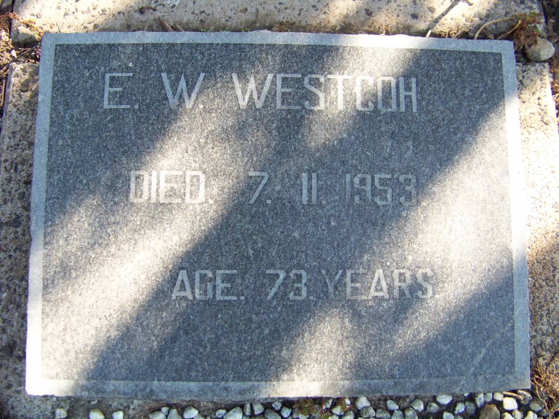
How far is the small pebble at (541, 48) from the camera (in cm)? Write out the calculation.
Edge pixels: (525, 50), (555, 50)
Actual size ~ 4.1 cm
Size in pixels = 555 - 525 = 30 px
Focal length ~ 580 px
Distance from the camera = focal length * actual size / size in pixels = 580 * 4.1 / 30 = 79.3 cm
